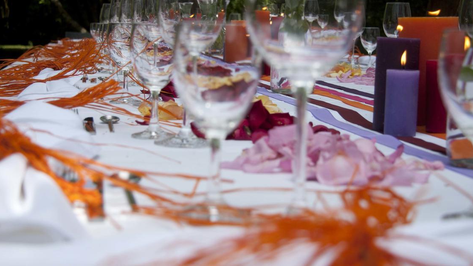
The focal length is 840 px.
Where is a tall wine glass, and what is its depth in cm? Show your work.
Pixel: (215, 110)
Endpoints: (215, 219), (226, 24)
Size in the image = sqrt((226 - 215)^2 + (219 - 24)^2) = 195 px
Physical size: about 16.2 cm
Depth = focal length * physical size / size in the image = 840 * 16.2 / 195 = 69.8 cm
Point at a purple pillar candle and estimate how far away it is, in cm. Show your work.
Pixel: (391, 63)
Endpoints: (373, 128), (402, 38)
Size in the image = sqrt((402 - 373)^2 + (128 - 38)^2) = 95 px
Physical size: about 11.7 cm
Depth = focal length * physical size / size in the image = 840 * 11.7 / 95 = 103.5 cm
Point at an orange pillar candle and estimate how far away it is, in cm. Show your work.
Pixel: (426, 47)
Endpoints: (419, 124), (428, 17)
Size in the image = sqrt((428 - 419)^2 + (124 - 17)^2) = 107 px
Physical size: about 14.2 cm
Depth = focal length * physical size / size in the image = 840 * 14.2 / 107 = 111.5 cm
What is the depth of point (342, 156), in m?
0.755
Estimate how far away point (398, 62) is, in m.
1.029
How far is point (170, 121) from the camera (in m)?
1.051
